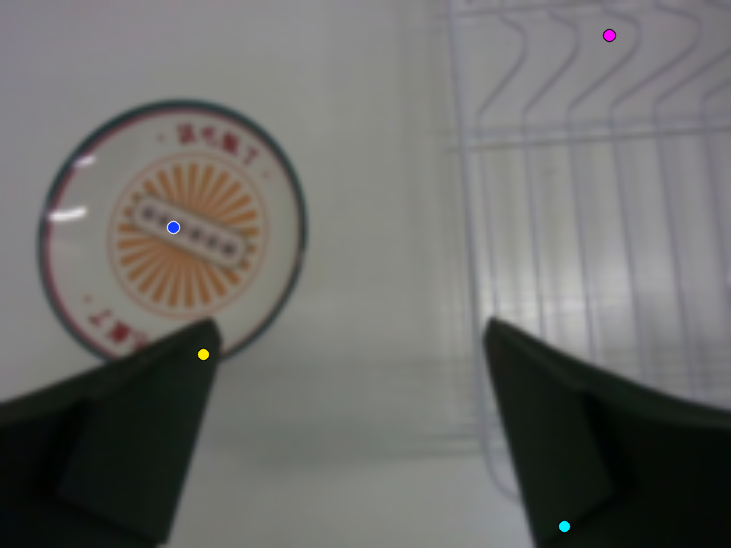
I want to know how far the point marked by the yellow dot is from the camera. 138 mm
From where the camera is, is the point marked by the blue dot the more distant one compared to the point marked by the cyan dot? yes
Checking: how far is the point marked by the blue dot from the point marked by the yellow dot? 229 mm
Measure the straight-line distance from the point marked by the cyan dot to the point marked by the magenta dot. 366 mm
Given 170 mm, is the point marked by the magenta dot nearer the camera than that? no
